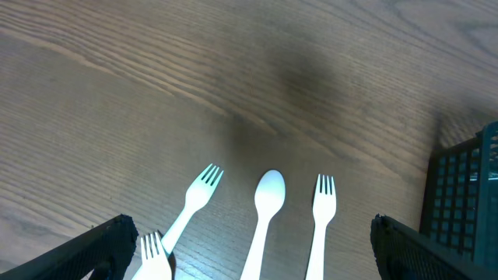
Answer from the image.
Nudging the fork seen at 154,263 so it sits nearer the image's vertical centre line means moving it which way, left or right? Right
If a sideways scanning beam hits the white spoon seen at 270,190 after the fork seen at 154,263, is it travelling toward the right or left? Right
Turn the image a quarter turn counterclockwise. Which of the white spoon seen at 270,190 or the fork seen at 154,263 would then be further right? The fork
